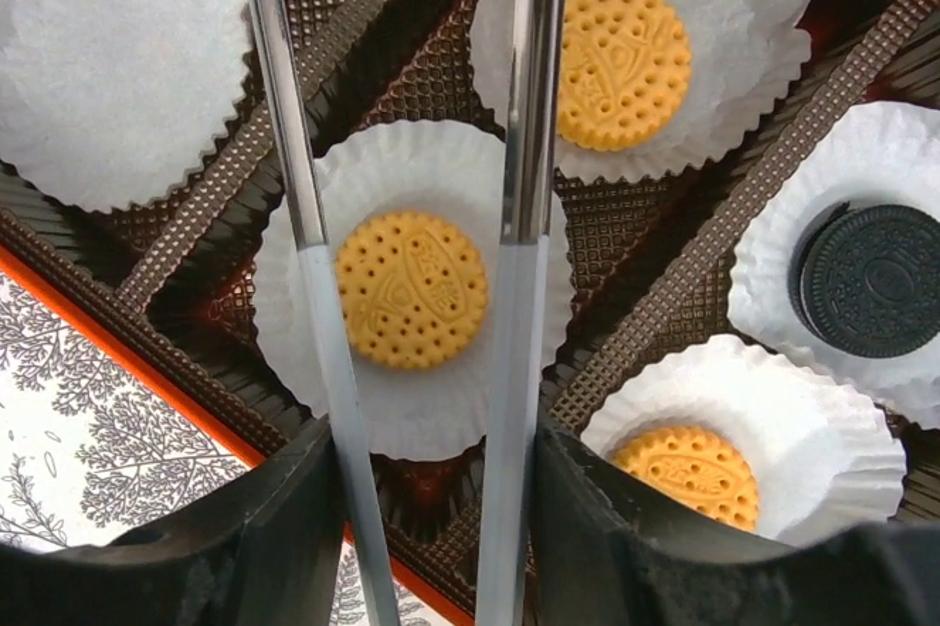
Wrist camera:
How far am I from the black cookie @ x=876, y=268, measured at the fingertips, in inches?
5.5
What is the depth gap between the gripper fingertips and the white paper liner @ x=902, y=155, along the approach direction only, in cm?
7.9
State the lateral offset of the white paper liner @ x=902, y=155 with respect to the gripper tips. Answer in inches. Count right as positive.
5.5
